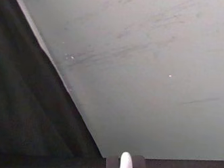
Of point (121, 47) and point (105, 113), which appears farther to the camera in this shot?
point (105, 113)

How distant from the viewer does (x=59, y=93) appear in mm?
973

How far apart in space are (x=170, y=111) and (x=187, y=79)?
12.8cm

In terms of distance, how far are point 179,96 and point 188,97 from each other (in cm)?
2.8

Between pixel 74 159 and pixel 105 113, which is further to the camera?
pixel 105 113

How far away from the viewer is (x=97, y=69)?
0.896 m

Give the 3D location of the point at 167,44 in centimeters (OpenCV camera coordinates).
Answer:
(15.1, -10.7, 72.3)

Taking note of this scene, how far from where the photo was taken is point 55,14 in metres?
0.880

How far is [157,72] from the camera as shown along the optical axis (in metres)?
0.783

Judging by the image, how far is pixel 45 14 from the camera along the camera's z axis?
35.47 inches

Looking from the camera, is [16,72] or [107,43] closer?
[107,43]

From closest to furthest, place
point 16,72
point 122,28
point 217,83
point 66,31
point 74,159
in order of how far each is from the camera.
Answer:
point 74,159, point 217,83, point 122,28, point 66,31, point 16,72

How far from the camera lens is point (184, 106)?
79.0 centimetres

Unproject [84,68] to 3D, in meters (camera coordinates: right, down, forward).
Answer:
(-0.094, -0.056, 0.927)

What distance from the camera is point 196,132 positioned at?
2.671 ft

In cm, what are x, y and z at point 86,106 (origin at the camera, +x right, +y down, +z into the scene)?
(-9.5, 8.1, 101.3)

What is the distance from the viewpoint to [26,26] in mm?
929

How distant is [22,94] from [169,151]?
1.806 feet

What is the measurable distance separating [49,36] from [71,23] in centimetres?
12.9

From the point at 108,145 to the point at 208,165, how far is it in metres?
0.672

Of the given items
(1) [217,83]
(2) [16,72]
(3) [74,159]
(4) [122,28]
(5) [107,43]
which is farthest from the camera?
(2) [16,72]

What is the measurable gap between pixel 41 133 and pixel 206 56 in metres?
0.650

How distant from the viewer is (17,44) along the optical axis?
92.9 cm
